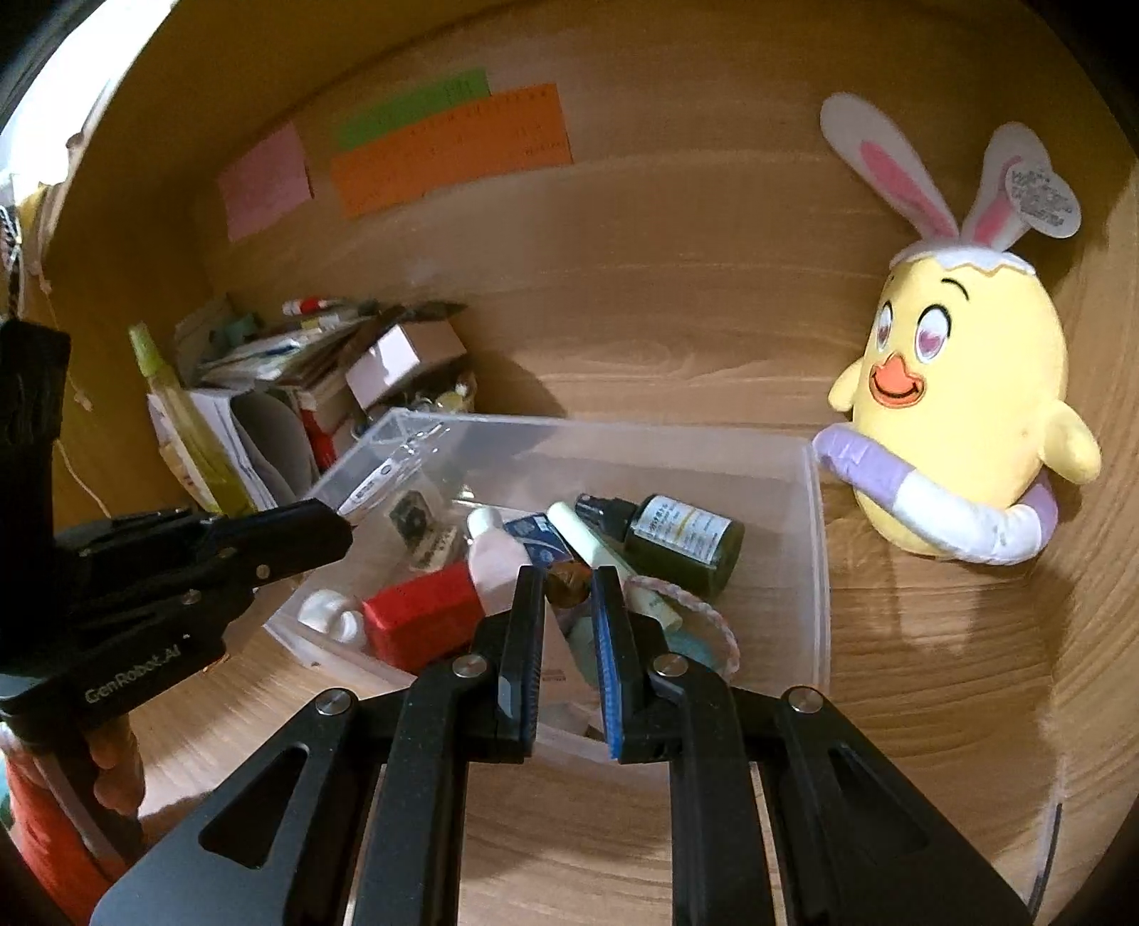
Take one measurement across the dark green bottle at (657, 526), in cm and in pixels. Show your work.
Physical size ≈ 4.1 cm
Edge pixels: (640, 572), (669, 497)
Size in pixels = √((669 - 640)² + (572 - 497)²) = 80 px
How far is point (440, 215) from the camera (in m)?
0.29
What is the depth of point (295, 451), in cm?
31.4
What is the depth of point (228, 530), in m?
0.12
